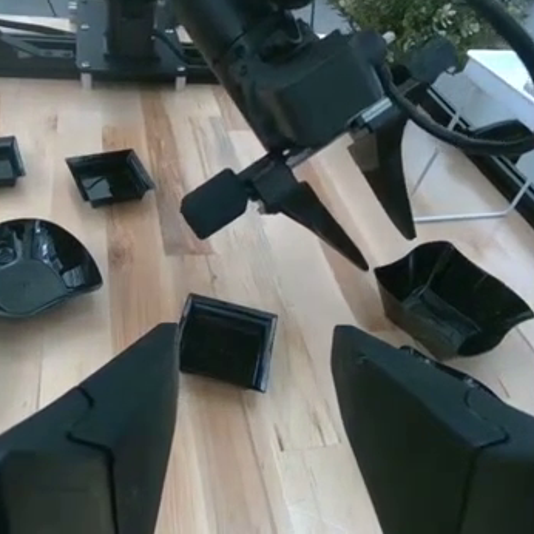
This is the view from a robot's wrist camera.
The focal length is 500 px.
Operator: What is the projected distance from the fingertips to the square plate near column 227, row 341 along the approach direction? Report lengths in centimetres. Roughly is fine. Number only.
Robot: 20
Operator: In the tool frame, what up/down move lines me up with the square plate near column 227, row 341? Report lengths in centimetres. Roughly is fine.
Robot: down by 11
